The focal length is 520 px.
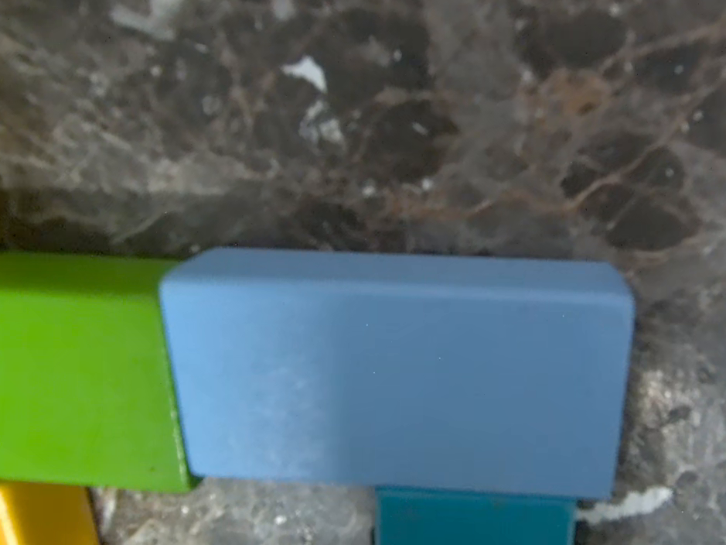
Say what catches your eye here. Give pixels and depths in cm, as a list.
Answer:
- light blue block [397, 375]: 6.8 cm

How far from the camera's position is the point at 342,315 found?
0.221 ft

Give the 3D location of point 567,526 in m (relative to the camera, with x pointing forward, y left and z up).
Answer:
(0.070, -0.029, -0.034)

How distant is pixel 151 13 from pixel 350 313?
0.05m

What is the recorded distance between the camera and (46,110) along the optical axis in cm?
8.4

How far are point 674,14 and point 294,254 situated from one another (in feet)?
0.19

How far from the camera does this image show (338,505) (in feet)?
0.31

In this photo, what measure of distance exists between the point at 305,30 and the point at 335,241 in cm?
2.7

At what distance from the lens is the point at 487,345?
0.06m

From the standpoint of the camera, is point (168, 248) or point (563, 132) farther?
point (168, 248)

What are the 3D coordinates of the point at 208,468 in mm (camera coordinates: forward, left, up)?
(79, 21, -26)

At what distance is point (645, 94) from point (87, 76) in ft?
0.25

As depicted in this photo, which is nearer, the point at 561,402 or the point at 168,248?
the point at 561,402

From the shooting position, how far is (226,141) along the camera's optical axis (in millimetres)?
79

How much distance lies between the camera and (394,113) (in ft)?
0.23

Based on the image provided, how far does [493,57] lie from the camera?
0.217 ft

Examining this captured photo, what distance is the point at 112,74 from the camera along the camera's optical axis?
3.16 inches
